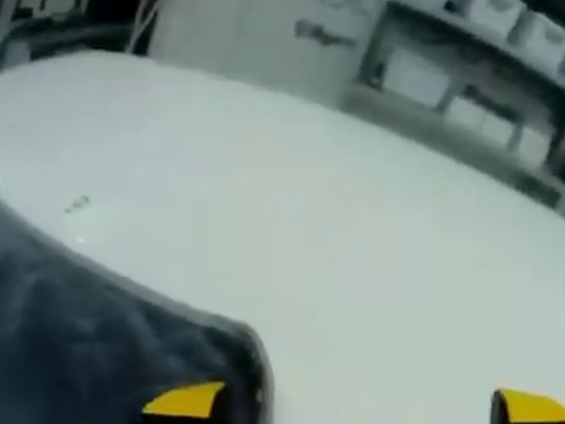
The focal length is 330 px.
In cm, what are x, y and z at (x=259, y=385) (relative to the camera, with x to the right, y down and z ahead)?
(-1.2, 6.7, 11.8)

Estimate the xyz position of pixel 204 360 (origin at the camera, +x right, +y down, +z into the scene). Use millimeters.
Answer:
(-34, 59, 124)

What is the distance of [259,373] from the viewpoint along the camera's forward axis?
0.402 feet

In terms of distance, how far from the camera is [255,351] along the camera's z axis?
131 millimetres

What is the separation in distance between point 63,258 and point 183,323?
0.280ft

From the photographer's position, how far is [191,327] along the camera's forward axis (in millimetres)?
137

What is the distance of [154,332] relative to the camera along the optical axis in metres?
0.13

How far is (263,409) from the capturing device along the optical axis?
4.31 inches

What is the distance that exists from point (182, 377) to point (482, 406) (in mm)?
133

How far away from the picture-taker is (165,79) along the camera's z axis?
1.418ft

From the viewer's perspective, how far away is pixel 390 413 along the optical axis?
111 mm

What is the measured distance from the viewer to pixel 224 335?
136mm

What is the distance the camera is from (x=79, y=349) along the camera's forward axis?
11.7 cm

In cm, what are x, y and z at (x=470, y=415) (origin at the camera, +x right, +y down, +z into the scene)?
(7.9, 9.0, 10.8)
